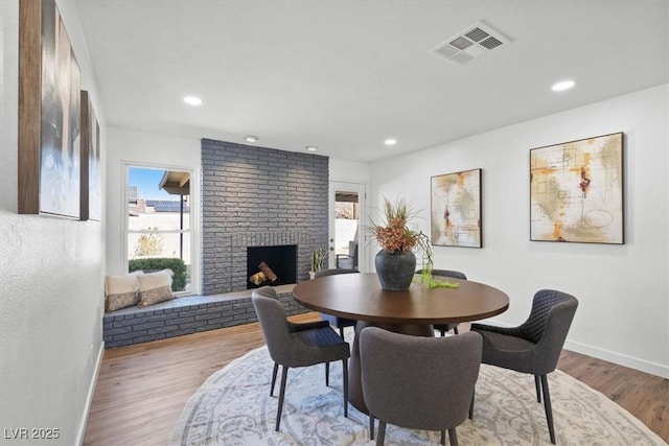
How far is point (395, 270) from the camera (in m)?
2.262
